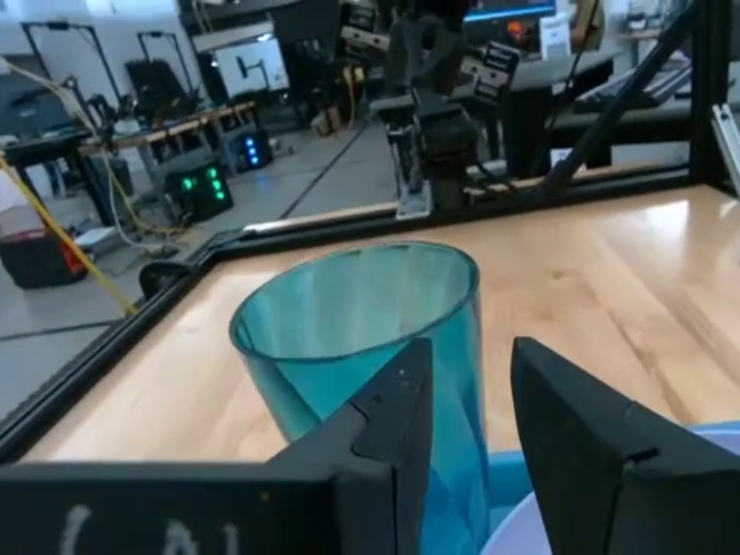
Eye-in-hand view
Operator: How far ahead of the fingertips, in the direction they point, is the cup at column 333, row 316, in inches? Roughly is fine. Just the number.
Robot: 4
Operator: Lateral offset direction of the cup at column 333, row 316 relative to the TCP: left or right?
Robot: left
